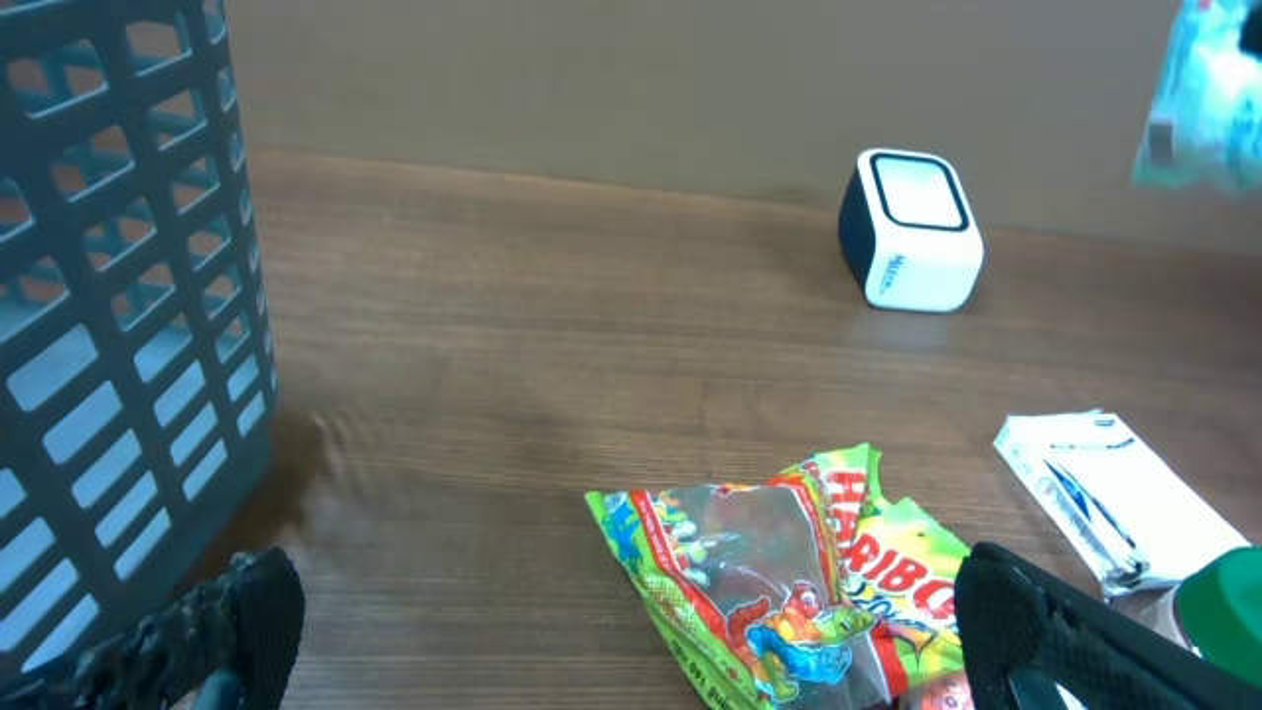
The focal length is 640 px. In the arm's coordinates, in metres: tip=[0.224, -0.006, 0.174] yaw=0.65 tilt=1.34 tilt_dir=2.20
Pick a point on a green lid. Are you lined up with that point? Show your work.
Green lid: pixel (1219, 592)
Where the gripper would land if lowered vertically: below the image
Gap right in the image ≈ 0.244 m
Gap up in the image ≈ 0.082 m
Image right, in the arm's axes = (cos(yaw), sin(yaw)) = (cos(0.65), sin(0.65)) = (0.796, 0.605)
Image up, in the arm's axes = (-sin(yaw), cos(yaw)) = (-0.605, 0.796)
Move = gap right × image right + gap up × image up = 0.244 × (0.796, 0.605) + 0.082 × (-0.605, 0.796) = (0.145, 0.213) m
Goal = tip + move = (0.224, -0.006) + (0.145, 0.213) = (0.369, 0.207) m
Length of the move = √(0.145² + 0.213²) = 0.258 m
Lined up (within 0.02 m)? 0.258 ≥ 0.02, so no
